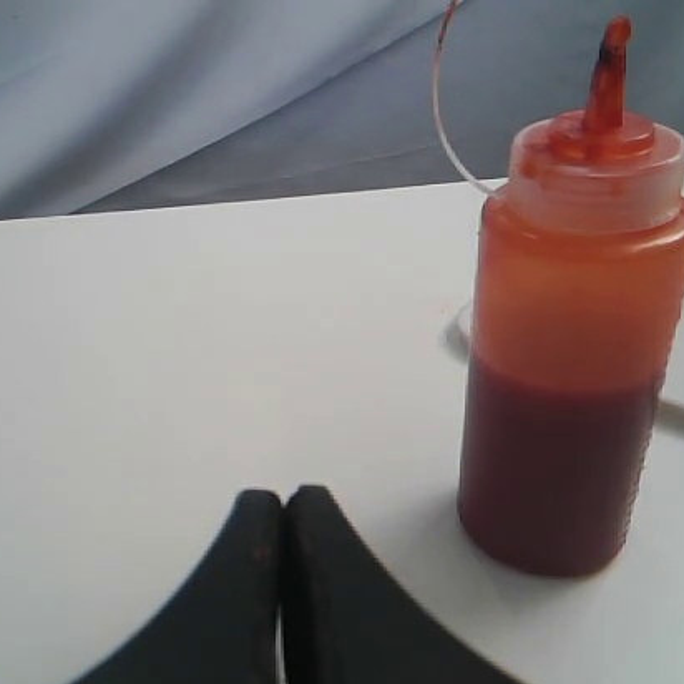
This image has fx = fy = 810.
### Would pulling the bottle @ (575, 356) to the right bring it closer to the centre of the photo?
No.

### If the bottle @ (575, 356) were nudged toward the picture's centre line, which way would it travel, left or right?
Left.

